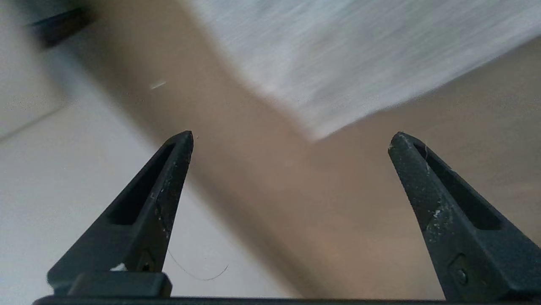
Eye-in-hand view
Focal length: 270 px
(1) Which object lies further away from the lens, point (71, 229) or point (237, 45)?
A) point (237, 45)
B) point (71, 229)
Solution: B
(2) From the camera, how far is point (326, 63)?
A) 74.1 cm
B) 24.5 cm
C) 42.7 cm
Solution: B
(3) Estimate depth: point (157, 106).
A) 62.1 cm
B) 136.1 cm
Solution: A
